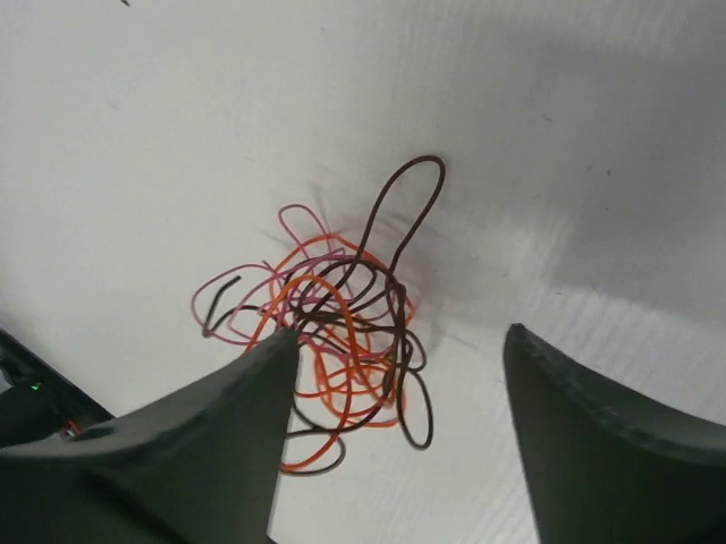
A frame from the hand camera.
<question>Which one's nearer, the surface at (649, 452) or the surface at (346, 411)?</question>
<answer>the surface at (649, 452)</answer>
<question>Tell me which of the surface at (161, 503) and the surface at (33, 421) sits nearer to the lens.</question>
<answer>the surface at (161, 503)</answer>
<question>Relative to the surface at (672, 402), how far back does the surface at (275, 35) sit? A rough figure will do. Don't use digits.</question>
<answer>three centimetres</answer>
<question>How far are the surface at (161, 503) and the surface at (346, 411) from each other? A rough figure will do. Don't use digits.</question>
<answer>eighteen centimetres</answer>
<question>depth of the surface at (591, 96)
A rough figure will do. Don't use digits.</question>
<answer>thirteen centimetres</answer>
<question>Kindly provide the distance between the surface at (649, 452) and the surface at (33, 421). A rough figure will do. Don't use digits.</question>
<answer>fifty-seven centimetres</answer>
